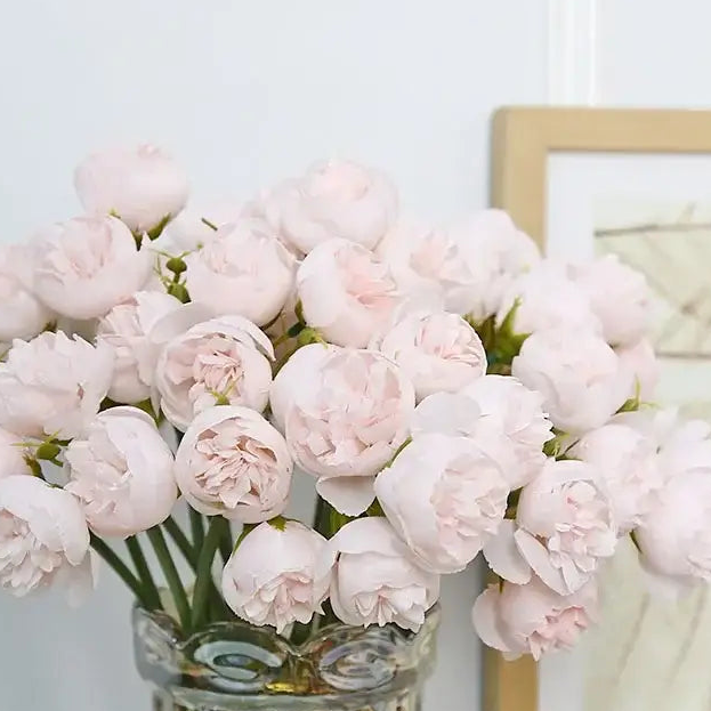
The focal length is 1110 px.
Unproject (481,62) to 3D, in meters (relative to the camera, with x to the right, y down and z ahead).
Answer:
(0.10, -0.23, 0.86)

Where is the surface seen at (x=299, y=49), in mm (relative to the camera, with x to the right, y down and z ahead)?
(-42, -231, 845)

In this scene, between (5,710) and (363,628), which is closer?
(363,628)

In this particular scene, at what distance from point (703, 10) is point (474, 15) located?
188mm

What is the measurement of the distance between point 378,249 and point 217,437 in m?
0.17

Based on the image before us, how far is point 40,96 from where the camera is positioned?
2.70ft

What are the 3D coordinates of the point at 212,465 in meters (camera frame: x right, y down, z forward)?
(-0.07, 0.05, 0.52)

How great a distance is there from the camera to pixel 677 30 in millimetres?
887

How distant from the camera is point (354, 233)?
2.00 feet

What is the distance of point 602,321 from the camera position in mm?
689

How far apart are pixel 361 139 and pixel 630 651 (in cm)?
45

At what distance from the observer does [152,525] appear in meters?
0.56

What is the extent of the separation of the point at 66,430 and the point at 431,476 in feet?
0.64

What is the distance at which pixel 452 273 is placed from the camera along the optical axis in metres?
0.63

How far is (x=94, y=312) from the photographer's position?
59 centimetres

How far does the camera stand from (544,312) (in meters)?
0.64

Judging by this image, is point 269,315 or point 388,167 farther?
point 388,167

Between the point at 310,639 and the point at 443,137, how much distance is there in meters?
0.42

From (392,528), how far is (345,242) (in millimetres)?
151

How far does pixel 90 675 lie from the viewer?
0.83 m

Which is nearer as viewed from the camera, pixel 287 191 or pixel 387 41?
pixel 287 191
